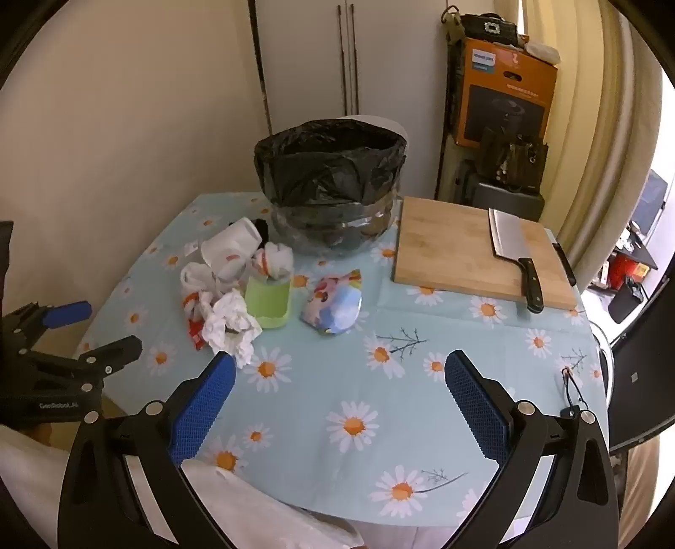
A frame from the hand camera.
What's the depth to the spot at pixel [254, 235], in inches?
The depth is 16.8in.
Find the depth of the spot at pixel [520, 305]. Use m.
Its depth is about 0.349m.
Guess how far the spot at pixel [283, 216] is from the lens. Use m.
Approximately 0.385m.
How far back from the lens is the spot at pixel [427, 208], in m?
It's 0.509m away.
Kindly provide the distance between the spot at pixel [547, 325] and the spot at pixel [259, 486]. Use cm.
It's about 47.1cm.
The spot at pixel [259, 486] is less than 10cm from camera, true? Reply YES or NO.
NO.
